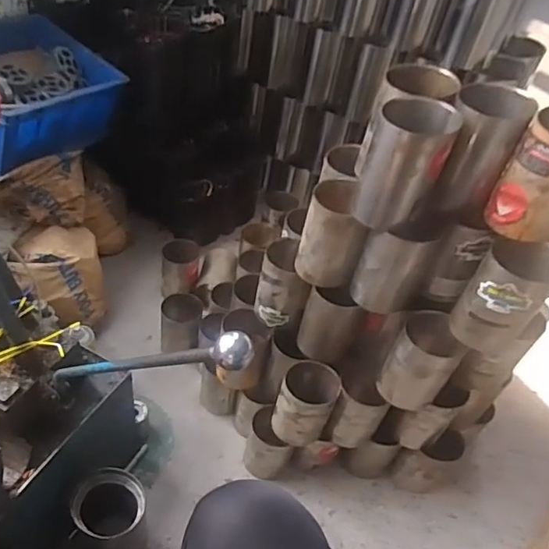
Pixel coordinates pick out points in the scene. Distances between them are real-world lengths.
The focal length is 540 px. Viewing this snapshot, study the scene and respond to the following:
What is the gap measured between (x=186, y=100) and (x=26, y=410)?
2.841ft

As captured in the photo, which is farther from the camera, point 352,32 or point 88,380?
point 352,32

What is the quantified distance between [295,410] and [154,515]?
333mm

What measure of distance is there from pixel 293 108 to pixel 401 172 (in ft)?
2.613

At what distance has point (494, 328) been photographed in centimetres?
80.0

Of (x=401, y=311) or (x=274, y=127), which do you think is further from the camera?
(x=274, y=127)

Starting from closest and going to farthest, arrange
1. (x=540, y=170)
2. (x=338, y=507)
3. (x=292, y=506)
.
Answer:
1. (x=292, y=506)
2. (x=540, y=170)
3. (x=338, y=507)

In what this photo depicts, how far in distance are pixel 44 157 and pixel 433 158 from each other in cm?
74.4

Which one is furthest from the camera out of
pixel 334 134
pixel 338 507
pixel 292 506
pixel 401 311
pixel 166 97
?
pixel 334 134

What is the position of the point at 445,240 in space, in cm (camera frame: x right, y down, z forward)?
(21.5, -3.2, 80.8)

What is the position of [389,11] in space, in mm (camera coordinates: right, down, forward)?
(202, -501, 1292)

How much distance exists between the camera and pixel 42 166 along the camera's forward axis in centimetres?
109.2

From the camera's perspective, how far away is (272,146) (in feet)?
5.057

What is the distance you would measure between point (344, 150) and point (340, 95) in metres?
0.568

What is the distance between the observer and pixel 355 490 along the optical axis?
1.000 m

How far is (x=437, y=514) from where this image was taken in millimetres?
1023

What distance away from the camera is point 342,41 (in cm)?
135.8

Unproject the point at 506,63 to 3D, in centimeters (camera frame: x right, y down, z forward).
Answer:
(42.8, -38.7, 130.0)

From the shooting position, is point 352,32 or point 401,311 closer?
point 401,311

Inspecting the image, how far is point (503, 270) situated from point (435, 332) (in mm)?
138

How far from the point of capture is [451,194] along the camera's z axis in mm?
815

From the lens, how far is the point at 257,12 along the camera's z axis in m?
1.426

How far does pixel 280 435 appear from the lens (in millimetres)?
941
